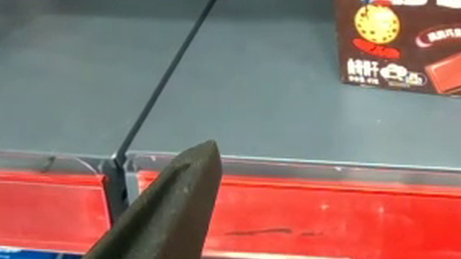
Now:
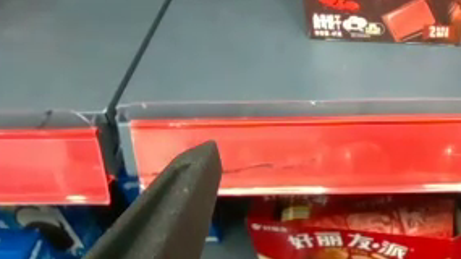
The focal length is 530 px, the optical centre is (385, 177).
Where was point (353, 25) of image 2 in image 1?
[392, 73]
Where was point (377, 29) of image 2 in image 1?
[418, 80]
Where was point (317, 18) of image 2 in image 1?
[352, 63]
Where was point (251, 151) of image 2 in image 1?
[269, 214]
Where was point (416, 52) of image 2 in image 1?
out of view
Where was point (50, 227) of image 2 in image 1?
hidden
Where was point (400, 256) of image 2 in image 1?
out of view
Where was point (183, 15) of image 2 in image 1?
[210, 46]
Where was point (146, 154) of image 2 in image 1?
hidden
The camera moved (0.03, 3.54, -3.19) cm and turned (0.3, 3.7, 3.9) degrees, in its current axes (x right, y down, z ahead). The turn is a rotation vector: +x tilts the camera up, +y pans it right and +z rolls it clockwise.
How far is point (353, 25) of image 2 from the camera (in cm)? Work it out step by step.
Match in image 1: (392, 73)
Lens distortion: small
Corrected for the turn = (392, 73) rotated by (-0.3, -3.7, -3.9) degrees = (351, 77)
Shift in y = 77 - 25 = 52 px
Pixels from centre = 77 - 177 = -100 px
Depth = (focal length · move down - pixels from centre · move ahead) / shift = (530 · 3.54 - (-100) · (-3.19)) / 52 = (1876.2 - 319) / 52 = 1557.2 / 52 = 29.9 cm
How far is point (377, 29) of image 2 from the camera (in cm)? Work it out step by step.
Match in image 1: (418, 80)
Lens distortion: small
Corrected for the turn = (418, 80) rotated by (-0.3, -3.7, -3.9) degrees = (377, 82)
Shift in y = 82 - 29 = 53 px
Pixels from centre = 82 - 177 = -95 px
Depth = (focal length · move down - pixels from centre · move ahead) / shift = (530 · 3.54 - (-95) · (-3.19)) / 53 = (1876.2 - 303.05) / 53 = 1573.15 / 53 = 29.7 cm
